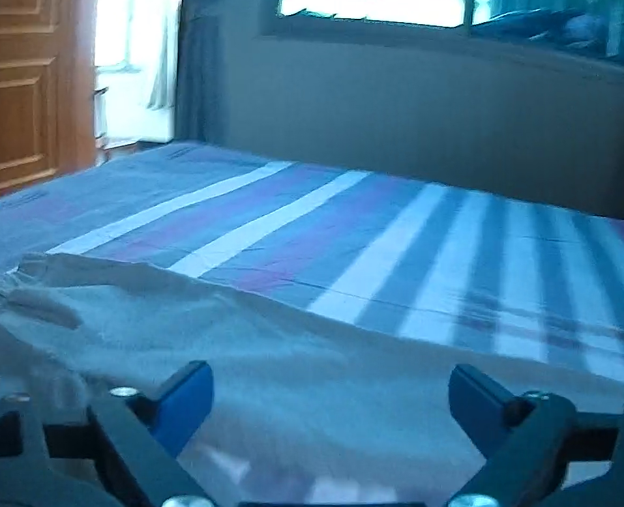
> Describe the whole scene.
A bed with a striped sheet fills much of a bedroom, and a greyish piece of clothing or cloth is spread across the near part of it. Two gripper fingers reach in from the bottom corners. Behind the bed are a plain wall with a window, a dark curtain, and a brown door beside a bright opening.
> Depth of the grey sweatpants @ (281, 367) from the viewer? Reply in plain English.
The camera sees the grey sweatpants @ (281, 367) at a depth of 41.6 cm.
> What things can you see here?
A bed with a striped sheet, a greyish cloth item, a brown door, a window, a dark curtain and two gripper fingers.
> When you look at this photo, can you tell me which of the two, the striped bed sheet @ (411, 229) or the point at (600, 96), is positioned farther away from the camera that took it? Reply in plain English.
Measured from the camera, the farther of the striped bed sheet @ (411, 229) and the point at (600, 96) is the point at (600, 96).
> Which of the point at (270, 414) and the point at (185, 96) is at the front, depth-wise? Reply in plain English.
When the point at (270, 414) and the point at (185, 96) are compared by distance to the camera, the closer is the point at (270, 414).
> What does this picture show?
It shows a gripper in front of a greyish cloth item lying on a bed with a striped sheet.
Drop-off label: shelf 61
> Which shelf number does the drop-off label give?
Shelf 61
